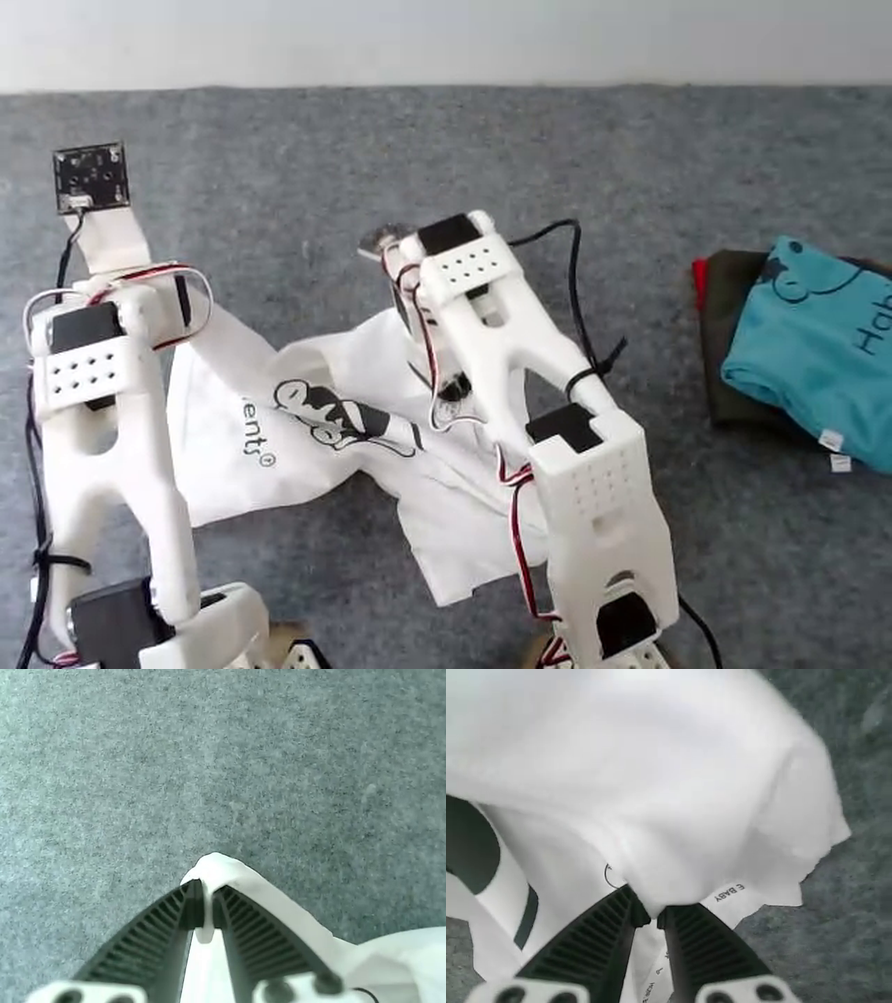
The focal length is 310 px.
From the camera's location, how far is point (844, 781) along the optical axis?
115 mm

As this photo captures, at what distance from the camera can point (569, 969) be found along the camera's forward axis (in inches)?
3.22

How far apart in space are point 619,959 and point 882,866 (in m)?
0.117

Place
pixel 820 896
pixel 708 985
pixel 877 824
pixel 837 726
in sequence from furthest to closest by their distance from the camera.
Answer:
1. pixel 820 896
2. pixel 877 824
3. pixel 837 726
4. pixel 708 985

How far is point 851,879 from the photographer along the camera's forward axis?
142 mm

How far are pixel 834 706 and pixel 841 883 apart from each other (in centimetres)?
8.0

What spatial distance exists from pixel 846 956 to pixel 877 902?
0.043m

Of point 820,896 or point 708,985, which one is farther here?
point 820,896

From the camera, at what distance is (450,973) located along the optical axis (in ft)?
0.684

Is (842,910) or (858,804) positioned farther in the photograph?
(842,910)

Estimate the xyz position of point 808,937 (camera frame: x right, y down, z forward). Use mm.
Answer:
(70, 53, 166)

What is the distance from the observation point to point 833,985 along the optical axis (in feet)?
0.623

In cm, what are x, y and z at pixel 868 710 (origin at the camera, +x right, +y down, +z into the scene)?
(6.2, -4.0, 10.1)

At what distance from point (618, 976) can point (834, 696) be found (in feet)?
0.357

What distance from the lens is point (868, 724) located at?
0.104 meters

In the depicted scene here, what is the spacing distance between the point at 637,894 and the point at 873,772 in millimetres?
97

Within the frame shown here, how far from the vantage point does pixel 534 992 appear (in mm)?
70

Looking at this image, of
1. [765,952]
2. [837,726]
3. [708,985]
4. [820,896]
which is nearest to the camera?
[708,985]

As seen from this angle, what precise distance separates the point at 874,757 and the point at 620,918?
0.339ft

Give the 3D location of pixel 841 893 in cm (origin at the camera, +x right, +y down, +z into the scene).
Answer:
(7.7, 2.7, 14.8)

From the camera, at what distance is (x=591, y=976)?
0.265ft

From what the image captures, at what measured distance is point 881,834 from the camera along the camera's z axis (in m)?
0.128

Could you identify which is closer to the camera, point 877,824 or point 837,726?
point 837,726
